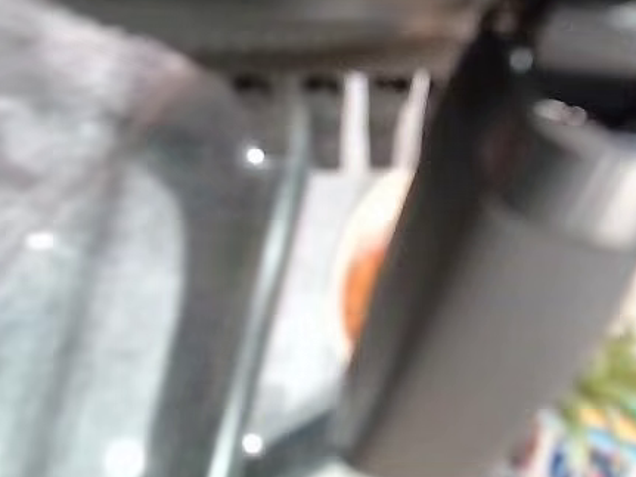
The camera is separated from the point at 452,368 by 7.4 centimeters.
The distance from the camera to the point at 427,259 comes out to 6.7 centimeters.
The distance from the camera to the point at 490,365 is 7.2 centimeters.
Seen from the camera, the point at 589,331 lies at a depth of 6.5 centimeters.
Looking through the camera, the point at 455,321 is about 6.8 centimeters away.
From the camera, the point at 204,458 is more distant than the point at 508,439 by 22.4 centimeters.
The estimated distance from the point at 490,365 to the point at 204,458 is 28.8 centimeters.
